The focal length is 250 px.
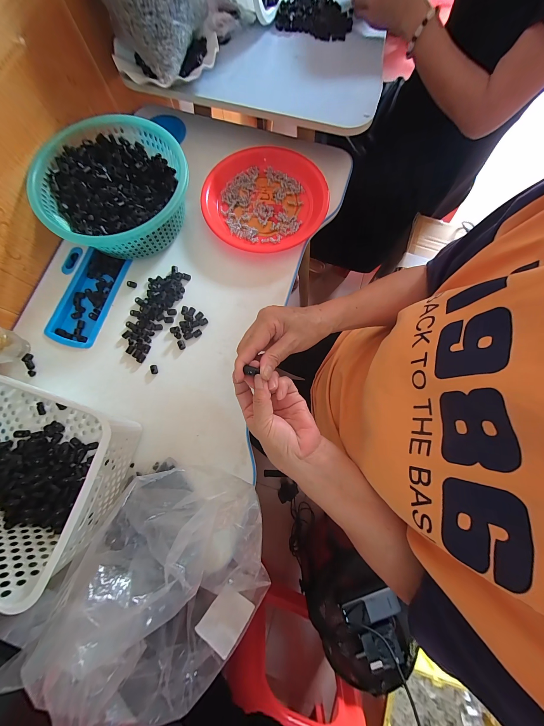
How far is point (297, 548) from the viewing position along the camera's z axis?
2.747 feet

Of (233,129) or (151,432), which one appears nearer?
(151,432)

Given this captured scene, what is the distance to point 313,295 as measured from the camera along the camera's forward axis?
1.207 meters

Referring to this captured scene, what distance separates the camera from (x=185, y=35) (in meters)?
0.434

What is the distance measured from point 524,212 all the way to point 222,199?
0.459 metres

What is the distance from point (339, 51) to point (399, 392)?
2.401ft

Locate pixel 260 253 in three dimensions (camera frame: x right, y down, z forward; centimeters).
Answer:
(-1.9, -19.2, 43.4)

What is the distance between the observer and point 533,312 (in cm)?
15.9

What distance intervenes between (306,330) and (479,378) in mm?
159

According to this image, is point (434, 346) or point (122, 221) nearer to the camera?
point (434, 346)

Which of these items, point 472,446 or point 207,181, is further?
point 207,181

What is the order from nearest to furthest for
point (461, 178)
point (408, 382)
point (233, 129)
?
1. point (408, 382)
2. point (233, 129)
3. point (461, 178)

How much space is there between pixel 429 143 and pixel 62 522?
3.842 ft

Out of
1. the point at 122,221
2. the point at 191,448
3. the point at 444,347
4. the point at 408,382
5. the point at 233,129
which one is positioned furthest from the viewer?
the point at 233,129

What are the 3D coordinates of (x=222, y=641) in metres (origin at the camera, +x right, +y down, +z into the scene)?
(-0.059, 0.329, 0.291)

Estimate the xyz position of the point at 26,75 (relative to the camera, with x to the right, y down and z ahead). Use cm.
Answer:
(-38.1, -44.6, 38.3)

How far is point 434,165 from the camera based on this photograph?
2.325 feet

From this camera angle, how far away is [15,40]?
1.197 ft

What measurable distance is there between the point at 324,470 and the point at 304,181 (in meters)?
0.507

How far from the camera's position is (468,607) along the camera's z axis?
17.1 centimetres

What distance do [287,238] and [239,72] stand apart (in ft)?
1.202

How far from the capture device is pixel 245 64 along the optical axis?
1.644 ft

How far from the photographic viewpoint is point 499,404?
6.38 inches
